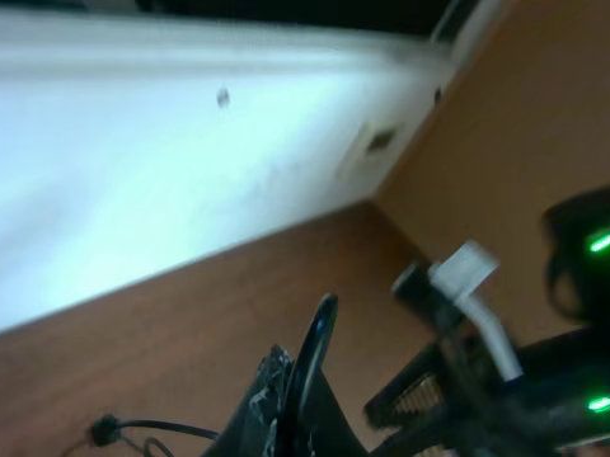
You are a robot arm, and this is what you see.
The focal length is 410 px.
Question: How far away from the viewer does the spot at (106,189) sit? Report lengths in centimetres. Number only.
Answer: 45.6

Question: From the camera's point of view, is the spot at (191,238) or the spot at (257,253) farther away?
Answer: spot at (257,253)

Question: Work out how far the spot at (444,64) is from the camera's viewpoint. Report lengths in centimetres. Number only.
Answer: 77.5

Question: Looking at this photo, what's the depth of the spot at (234,284)? Report lengths in centimetres. Number only.
Answer: 71.7

Question: From this vantage point, how far off is the spot at (350,328)? Report lengths in centimetres. Number only.
Answer: 75.2

Question: How much is the distance from the spot at (234,284) to the spot at (350,328)? Report lengths in centimetres. Number only.
Answer: 22.4

Question: distance from camera to the spot at (238,274)? Report lengths in centimetres. Number only.
Answer: 73.6

